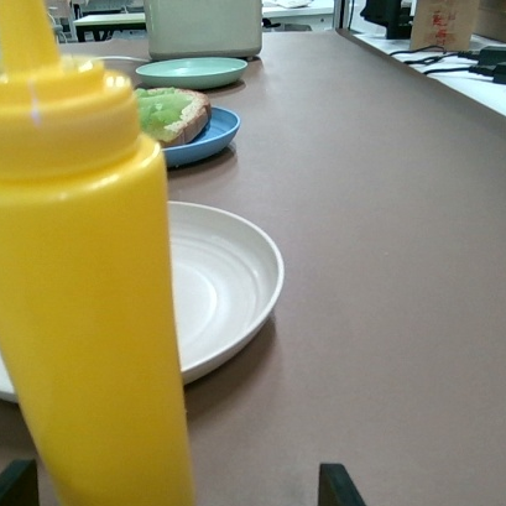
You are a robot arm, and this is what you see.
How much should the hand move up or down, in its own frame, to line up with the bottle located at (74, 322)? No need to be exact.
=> Up: 6 centimetres
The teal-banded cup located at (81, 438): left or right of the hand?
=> No teal-banded cup in this image
